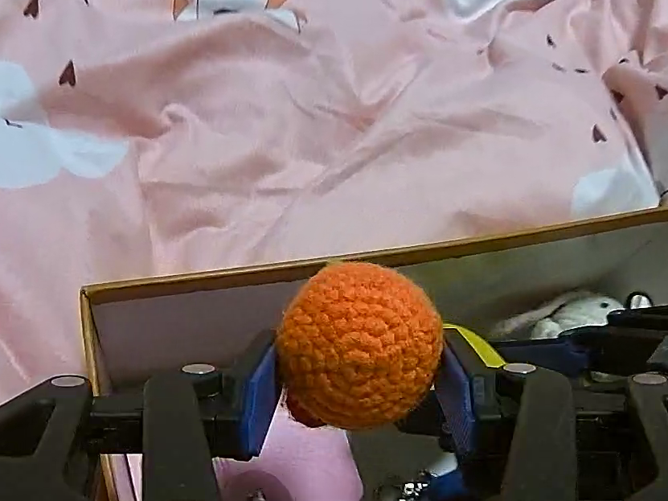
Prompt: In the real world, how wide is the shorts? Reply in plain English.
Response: I can't see the shorts here.

Prompt: Give the pixel coordinates of a pink bedspread.
Response: <278, 26>

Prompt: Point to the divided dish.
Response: I can't spot any divided dish.

Prompt: Tell me if the orange crochet ball is wider than 70 mm.
Response: No.

